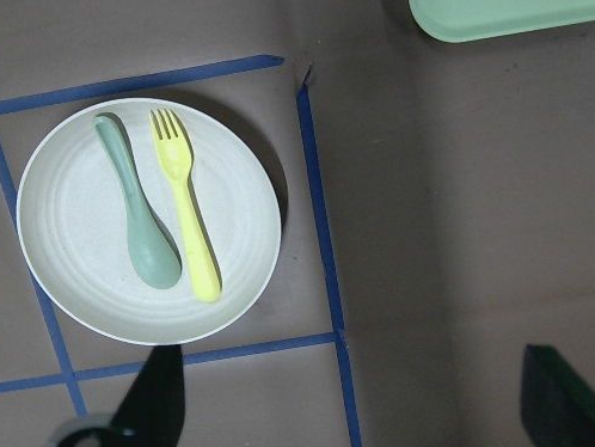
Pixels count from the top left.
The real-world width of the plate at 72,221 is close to 198 mm.
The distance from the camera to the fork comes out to 416 mm.
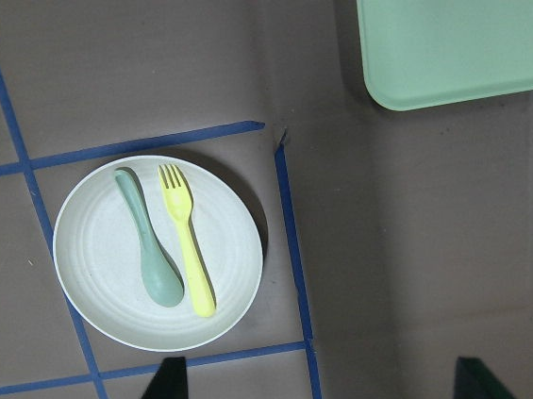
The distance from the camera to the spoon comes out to 446 mm.
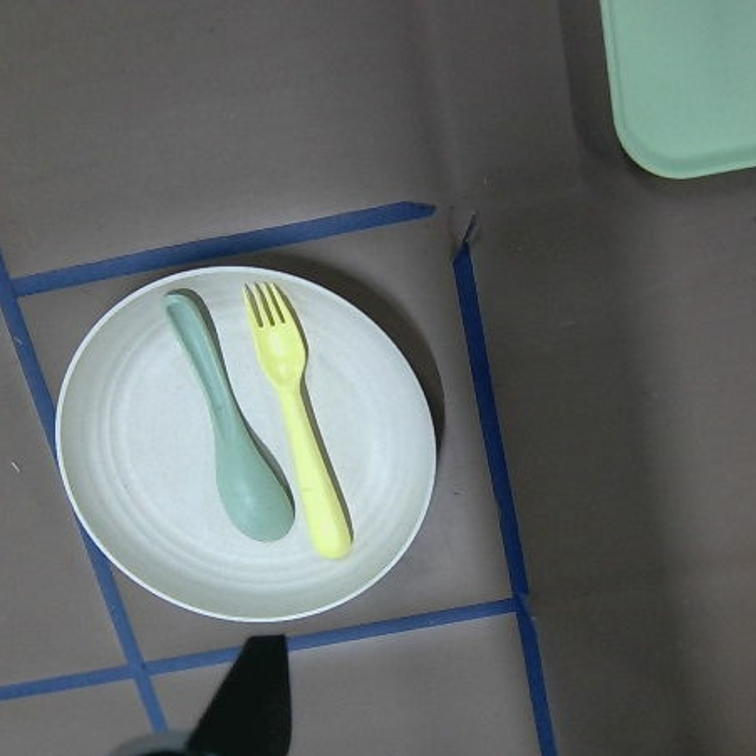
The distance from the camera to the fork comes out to 405 mm.
